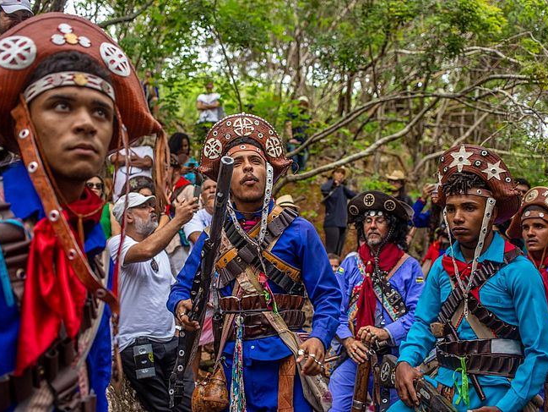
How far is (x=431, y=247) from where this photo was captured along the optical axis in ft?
32.3

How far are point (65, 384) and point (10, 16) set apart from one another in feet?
11.5

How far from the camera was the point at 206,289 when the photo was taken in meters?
4.18

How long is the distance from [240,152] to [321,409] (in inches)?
72.7

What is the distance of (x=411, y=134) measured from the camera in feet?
55.4

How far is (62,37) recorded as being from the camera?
2684mm

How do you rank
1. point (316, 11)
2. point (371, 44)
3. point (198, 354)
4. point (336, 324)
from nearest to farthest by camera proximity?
point (336, 324)
point (198, 354)
point (371, 44)
point (316, 11)

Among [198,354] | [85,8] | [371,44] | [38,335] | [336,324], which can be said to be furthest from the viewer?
[371,44]

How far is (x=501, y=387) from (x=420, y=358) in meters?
0.63

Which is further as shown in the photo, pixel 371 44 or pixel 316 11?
pixel 316 11

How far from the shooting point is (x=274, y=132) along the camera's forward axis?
498 cm

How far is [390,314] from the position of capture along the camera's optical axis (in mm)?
6490

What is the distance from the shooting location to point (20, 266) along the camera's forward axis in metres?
2.47

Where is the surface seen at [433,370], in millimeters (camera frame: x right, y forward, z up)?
(1178, 4873, -1216)

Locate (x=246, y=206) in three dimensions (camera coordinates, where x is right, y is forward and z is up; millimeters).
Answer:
(-195, 4745, -6)

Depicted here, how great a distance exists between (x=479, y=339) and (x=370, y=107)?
24.4 feet

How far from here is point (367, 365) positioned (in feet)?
20.5

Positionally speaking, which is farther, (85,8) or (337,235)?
(337,235)

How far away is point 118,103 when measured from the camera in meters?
2.94

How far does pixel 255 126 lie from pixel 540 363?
252cm

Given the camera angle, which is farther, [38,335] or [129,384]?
[129,384]

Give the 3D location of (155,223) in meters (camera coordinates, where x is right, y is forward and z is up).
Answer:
(-1.13, 6.27, -0.17)

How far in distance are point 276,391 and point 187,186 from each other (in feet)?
14.3
